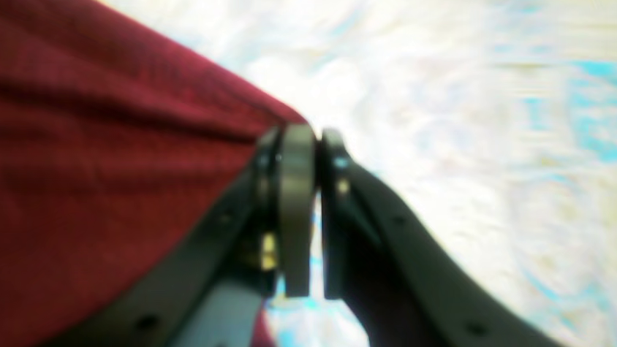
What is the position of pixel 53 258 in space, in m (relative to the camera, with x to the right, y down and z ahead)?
(-0.097, 0.032, 0.151)

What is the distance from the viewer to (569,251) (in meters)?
0.28

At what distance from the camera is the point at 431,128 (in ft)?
0.81

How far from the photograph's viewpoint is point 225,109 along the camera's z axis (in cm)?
18.6

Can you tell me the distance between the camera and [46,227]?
6.00 inches

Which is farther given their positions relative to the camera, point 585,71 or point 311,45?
point 585,71

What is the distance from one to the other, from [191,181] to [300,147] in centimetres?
8.4

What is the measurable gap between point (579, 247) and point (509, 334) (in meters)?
0.29

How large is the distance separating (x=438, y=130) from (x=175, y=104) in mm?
158

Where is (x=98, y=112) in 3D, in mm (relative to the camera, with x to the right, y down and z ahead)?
(-85, -25, 162)

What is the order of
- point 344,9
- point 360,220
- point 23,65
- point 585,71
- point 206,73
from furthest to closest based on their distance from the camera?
1. point 585,71
2. point 344,9
3. point 206,73
4. point 23,65
5. point 360,220

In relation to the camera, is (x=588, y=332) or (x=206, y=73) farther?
(x=588, y=332)

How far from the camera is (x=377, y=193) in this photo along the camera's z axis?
0.09 meters

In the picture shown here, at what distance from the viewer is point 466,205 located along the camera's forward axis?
249 mm

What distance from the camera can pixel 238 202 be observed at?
0.09 metres

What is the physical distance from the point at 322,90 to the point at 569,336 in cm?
23.1

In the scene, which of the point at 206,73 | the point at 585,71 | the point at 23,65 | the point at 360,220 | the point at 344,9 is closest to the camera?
the point at 360,220

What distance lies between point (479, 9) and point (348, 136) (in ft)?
0.50

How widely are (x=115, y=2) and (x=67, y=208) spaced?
0.09 meters

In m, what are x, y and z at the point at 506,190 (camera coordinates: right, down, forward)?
(0.131, 0.011, 0.266)

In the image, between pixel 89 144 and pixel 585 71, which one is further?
pixel 585 71

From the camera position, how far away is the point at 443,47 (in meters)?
0.26

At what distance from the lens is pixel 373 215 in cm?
8.3
